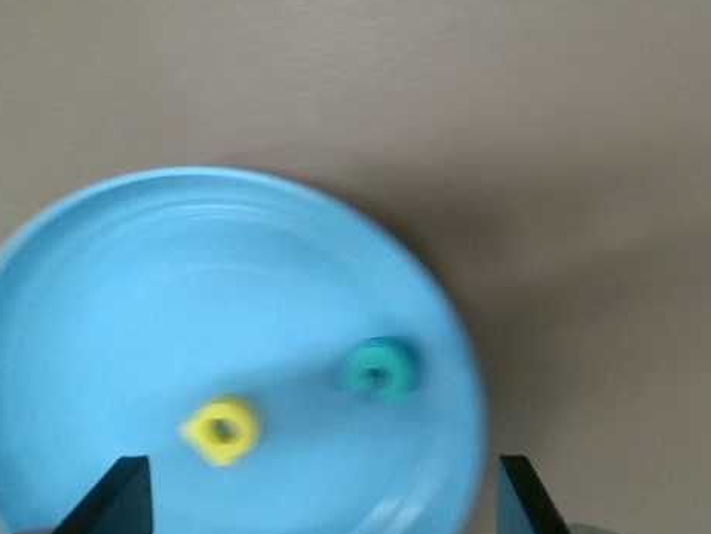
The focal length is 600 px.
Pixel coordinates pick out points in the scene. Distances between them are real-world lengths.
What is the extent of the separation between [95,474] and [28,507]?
0.03 metres

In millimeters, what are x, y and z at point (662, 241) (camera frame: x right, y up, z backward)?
(116, 10, -221)

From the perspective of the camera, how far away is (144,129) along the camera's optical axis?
22.1 cm

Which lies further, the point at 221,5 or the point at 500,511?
the point at 221,5

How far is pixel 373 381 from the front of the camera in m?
0.23

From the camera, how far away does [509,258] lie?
22.5 centimetres

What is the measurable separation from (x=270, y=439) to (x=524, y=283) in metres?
0.12

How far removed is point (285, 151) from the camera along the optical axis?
0.22 m

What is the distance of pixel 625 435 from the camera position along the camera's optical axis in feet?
0.79

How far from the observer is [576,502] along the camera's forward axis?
249mm

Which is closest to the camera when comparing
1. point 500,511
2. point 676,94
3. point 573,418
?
point 500,511

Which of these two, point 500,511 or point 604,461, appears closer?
point 500,511

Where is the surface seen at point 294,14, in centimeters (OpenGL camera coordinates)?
(-2.1, 9.0, -20.8)

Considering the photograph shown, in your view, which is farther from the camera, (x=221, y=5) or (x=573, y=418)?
(x=573, y=418)

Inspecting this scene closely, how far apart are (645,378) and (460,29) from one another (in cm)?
15.2

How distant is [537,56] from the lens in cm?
20.7

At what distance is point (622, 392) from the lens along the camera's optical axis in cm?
23.6

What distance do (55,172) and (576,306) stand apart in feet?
0.68

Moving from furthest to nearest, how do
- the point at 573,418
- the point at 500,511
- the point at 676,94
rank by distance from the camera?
1. the point at 573,418
2. the point at 676,94
3. the point at 500,511

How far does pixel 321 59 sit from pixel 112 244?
10.4 cm

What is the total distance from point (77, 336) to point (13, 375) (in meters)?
0.03

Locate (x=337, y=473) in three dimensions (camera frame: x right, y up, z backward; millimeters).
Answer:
(-7, -84, -246)

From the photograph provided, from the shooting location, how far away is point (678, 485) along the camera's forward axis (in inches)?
9.65
